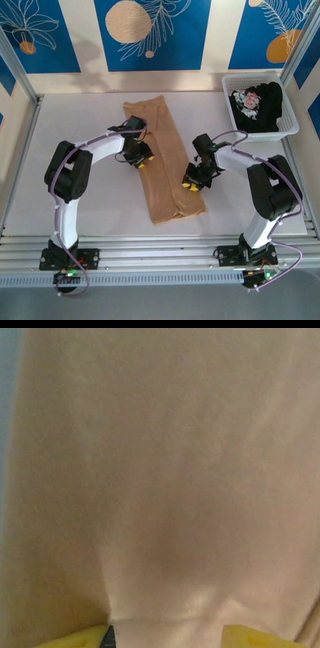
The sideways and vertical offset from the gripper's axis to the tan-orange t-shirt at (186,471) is 5 mm right and 48 mm up.
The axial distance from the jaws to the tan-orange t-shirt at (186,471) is 9 mm.
